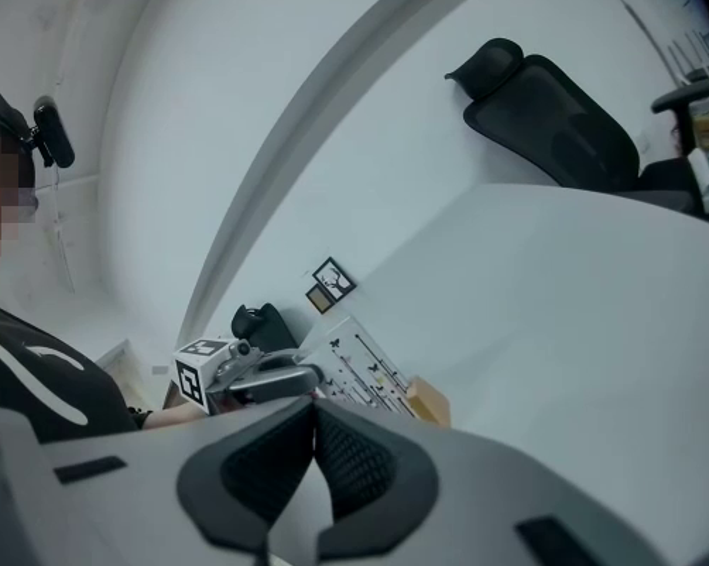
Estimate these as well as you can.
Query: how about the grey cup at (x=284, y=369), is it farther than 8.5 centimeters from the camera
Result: not in this picture
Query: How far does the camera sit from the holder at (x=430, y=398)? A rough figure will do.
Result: roughly 16 centimeters
